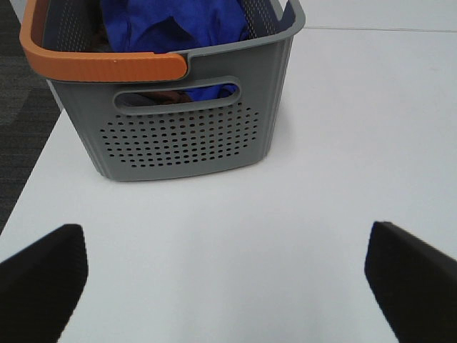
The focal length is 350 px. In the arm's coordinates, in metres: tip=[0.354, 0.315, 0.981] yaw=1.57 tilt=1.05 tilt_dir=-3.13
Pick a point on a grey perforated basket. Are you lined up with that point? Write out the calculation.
Grey perforated basket: at (186, 136)
Going straight down, the gripper lands: below the picture
Error right in the picture ≈ -0.045 m
Error up in the picture ≈ 0.207 m
Picture right, in the arm's axes = (cos(yaw), sin(yaw)) = (cos(1.57), sin(1.57)) = (0.001, 1.000)
Picture up, in the arm's axes = (-sin(yaw), cos(yaw)) = (-1.000, 0.001)
Move = error right × picture right + error up × picture up = -0.045 × (0.001, 1.000) + 0.207 × (-1.000, 0.001) = (-0.207, -0.045) m
New position = tip + move = (0.354, 0.315) + (-0.207, -0.045) = (0.147, 0.270) m
Distance to move = √((-0.207)² + (-0.045)²) = 0.212 m
Lined up (within 0.02 m)? 0.212 ≥ 0.02, so no
